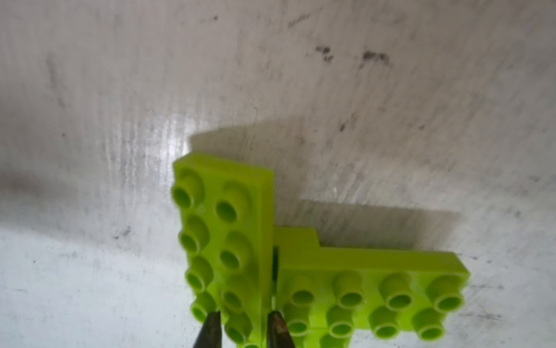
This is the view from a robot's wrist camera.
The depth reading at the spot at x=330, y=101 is 87 millimetres.
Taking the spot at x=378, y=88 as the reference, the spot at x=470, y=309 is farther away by 54 millimetres.
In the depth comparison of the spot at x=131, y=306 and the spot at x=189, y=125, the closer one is the spot at x=189, y=125.
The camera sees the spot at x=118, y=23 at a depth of 70 millimetres.
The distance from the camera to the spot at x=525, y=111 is 95 millimetres.
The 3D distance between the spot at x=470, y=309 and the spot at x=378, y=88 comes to 117 millimetres.
